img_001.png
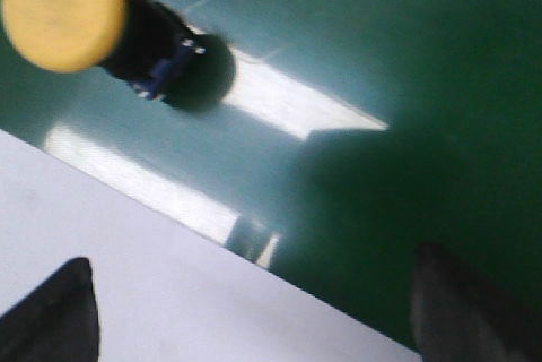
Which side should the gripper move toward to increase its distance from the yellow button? right
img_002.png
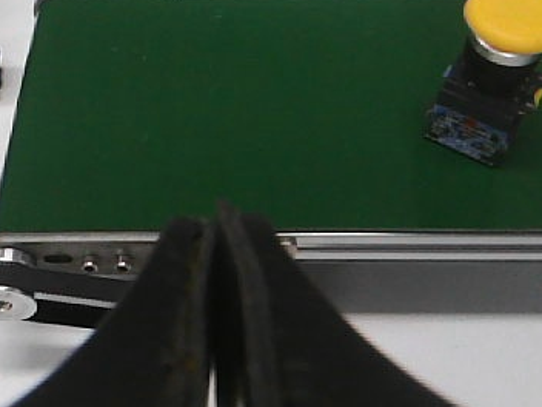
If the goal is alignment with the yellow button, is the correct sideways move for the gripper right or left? right
